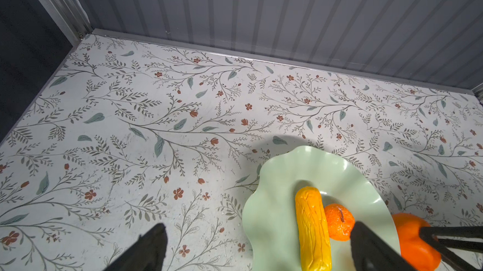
Query: Does the long yellow fruit @ (314, 238) come before or after the image centre in a right-to-left scan?
Result: before
Query: From the camera's view, if the gripper moved a little rightward, would the space between it and the small orange @ (339, 218) get larger or smaller?
Result: smaller
Query: Going by the picture, should the long yellow fruit @ (314, 238) be shifted left or right to make it more off-centre?
Result: right
